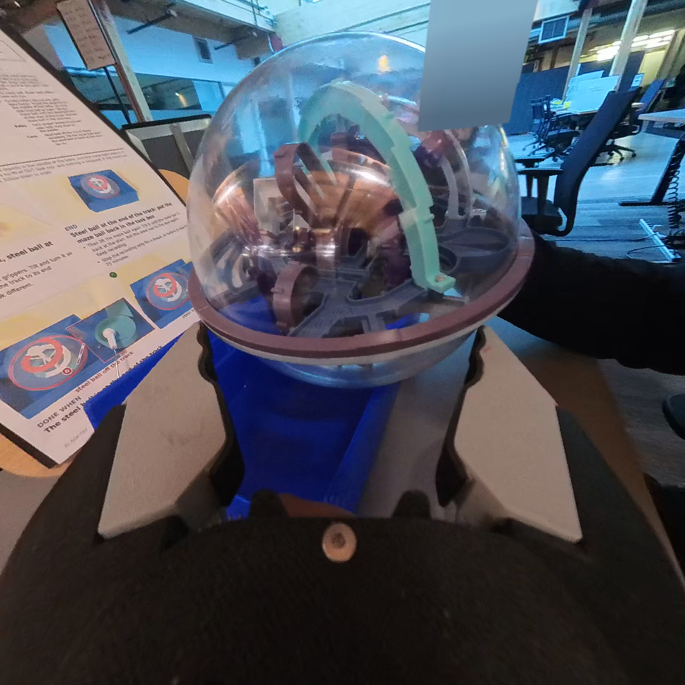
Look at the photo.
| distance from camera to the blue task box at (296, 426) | 30.4 centimeters. |
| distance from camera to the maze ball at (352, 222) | 9.5 centimeters. |
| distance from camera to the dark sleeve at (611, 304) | 28.6 centimeters. |
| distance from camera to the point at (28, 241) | 26.4 centimeters. |
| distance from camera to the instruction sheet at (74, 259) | 28.4 centimeters. |
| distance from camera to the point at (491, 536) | 5.1 centimeters. |
